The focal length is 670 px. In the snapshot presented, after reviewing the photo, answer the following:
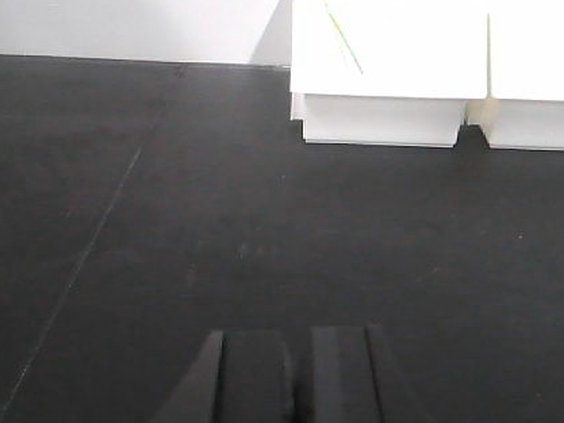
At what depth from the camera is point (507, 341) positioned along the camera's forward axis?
1.169 feet

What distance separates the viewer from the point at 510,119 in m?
0.54

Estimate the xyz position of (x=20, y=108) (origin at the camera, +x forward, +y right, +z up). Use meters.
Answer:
(0.618, -0.238, 0.094)

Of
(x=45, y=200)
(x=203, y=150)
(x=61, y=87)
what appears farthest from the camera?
(x=61, y=87)

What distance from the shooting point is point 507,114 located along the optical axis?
536 millimetres

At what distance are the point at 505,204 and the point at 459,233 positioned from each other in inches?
2.27

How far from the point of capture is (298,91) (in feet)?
1.74

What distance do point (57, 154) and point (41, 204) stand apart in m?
0.08

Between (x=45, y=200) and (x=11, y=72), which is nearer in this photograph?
(x=45, y=200)

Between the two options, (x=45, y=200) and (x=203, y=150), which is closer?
(x=45, y=200)

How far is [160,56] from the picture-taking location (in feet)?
2.46

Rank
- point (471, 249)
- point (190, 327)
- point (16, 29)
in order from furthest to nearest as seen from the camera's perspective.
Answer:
point (16, 29), point (471, 249), point (190, 327)

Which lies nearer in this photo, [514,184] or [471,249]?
[471,249]

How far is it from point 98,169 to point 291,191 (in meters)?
0.15

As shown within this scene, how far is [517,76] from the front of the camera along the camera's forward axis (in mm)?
519

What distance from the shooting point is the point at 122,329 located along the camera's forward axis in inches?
14.19

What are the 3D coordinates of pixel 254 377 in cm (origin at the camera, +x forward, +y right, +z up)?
(9.8, -0.4, -2.4)

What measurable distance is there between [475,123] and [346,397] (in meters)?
0.52

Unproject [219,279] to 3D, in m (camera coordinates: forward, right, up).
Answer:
(0.400, -0.037, -0.040)

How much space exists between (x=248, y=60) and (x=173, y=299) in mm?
425

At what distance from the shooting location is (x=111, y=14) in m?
0.73

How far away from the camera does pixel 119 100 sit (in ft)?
2.10

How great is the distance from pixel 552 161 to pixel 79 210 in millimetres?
370
